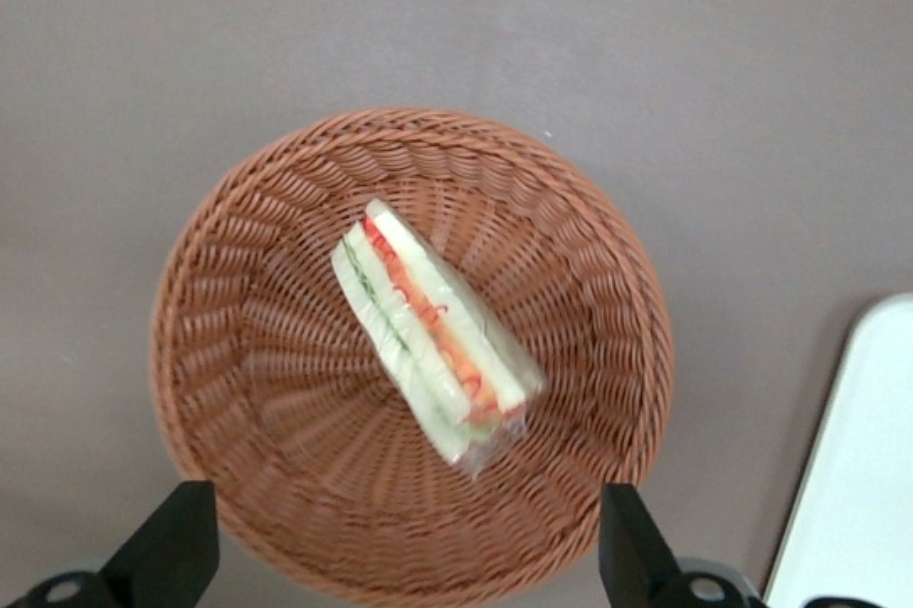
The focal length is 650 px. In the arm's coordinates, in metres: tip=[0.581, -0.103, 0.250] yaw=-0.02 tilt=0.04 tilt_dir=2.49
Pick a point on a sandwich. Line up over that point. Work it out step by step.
Sandwich: at (432, 335)
Going straight down, the gripper lands at: (445, 353)
Offset right in the picture ≈ -0.006 m
Offset up in the picture ≈ 0.007 m
Picture right, in the arm's axes = (cos(yaw), sin(yaw)) = (cos(-0.02), sin(-0.02)) = (1.000, -0.020)
Picture up, in the arm's axes = (-sin(yaw), cos(yaw)) = (0.020, 1.000)
Move = offset right × picture right + offset up × picture up = -0.006 × (1.000, -0.020) + 0.007 × (0.020, 1.000) = (-0.006, 0.007) m
Goal = tip + move = (0.581, -0.103) + (-0.006, 0.007) = (0.575, -0.096) m
Distance to move = √((-0.006)² + 0.007²) = 0.009 m
Lined up already (within 0.02 m)? 0.009 < 0.02, so yes
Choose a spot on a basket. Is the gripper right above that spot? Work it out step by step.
Basket: at (256, 377)
Going straight down, the gripper lands at: (445, 353)
Offset right in the picture ≈ -0.125 m
Offset up in the picture ≈ -0.040 m
Picture right, in the arm's axes = (cos(yaw), sin(yaw)) = (cos(-0.02), sin(-0.02)) = (1.000, -0.020)
Picture up, in the arm's axes = (-sin(yaw), cos(yaw)) = (0.020, 1.000)
Move = offset right × picture right + offset up × picture up = -0.125 × (1.000, -0.020) + (-0.040) × (0.020, 1.000) = (-0.126, -0.037) m
Goal = tip + move = (0.581, -0.103) + (-0.126, -0.037) = (0.455, -0.140) m
Distance to move = √((-0.126)² + (-0.037)²) = 0.131 m
Lined up (within 0.02 m)? 0.131 ≥ 0.02, so no
